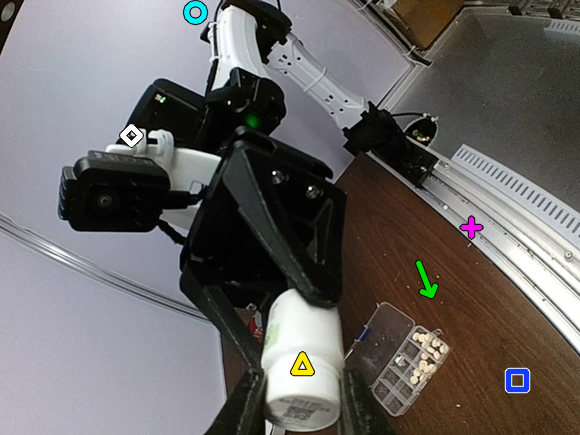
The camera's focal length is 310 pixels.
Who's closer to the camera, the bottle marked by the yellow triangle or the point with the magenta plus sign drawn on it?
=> The bottle marked by the yellow triangle
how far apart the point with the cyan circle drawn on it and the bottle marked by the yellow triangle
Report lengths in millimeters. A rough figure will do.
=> 719 millimeters
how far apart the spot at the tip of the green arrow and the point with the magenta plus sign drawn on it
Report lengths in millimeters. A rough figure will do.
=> 122 millimeters
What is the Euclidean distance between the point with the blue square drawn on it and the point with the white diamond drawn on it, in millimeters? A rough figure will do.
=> 436 millimeters
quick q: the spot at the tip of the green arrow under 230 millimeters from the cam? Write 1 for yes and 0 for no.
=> 0
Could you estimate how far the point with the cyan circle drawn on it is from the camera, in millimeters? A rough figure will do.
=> 535 millimeters
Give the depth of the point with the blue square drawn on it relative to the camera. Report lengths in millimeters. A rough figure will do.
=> 266 millimeters
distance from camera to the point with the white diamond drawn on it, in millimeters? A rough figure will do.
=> 141 millimeters
